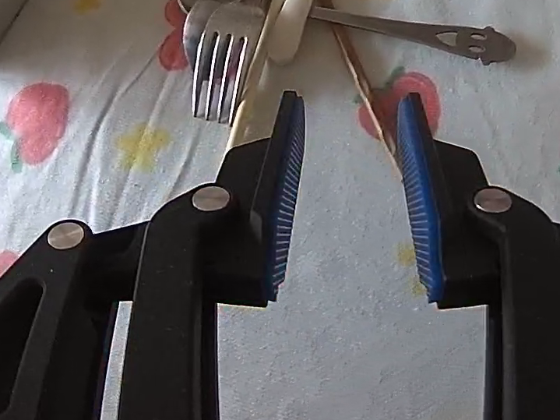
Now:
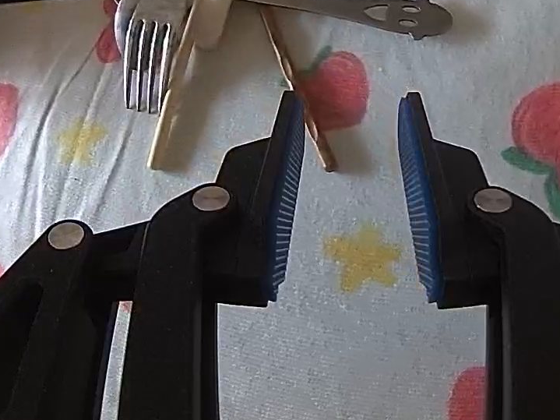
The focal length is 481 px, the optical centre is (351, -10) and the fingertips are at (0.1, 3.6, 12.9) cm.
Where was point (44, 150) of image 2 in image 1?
[100, 154]
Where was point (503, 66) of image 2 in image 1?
out of view
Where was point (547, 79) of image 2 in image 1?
out of view
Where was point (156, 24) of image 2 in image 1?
[232, 36]
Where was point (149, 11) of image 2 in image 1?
[223, 23]
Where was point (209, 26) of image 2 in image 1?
[284, 41]
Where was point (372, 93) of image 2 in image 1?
[443, 112]
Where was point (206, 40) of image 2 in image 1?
[280, 55]
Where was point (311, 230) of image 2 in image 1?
[386, 236]
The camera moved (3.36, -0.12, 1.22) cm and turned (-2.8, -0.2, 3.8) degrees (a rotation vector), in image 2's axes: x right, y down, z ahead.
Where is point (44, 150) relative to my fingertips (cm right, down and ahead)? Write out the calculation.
Same point in image 1: (100, 154)
Lens distortion: too large to triangulate
Depth by eye ≈ 18.5 cm
Right of the camera ≈ -14.5 cm
Down from the camera ≈ 7.5 cm
Offset = (right, down, depth) − fingertips = (-14.5, 7.5, 18.5) − (0.1, 3.6, 12.9) = (-14.6, 3.9, 5.6) cm
Between the fingers? no
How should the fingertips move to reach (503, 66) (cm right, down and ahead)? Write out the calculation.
Same point in image 1: out of view, so can't triangulate
Depth by eye ≈ 17.9 cm
Right of the camera ≈ 5.9 cm
Down from the camera ≈ 3.0 cm
Offset = (right, down, depth) − fingertips = (5.9, 3.0, 17.9) − (0.1, 3.6, 12.9) = (5.8, -0.6, 5.0) cm
Between the fingers? no
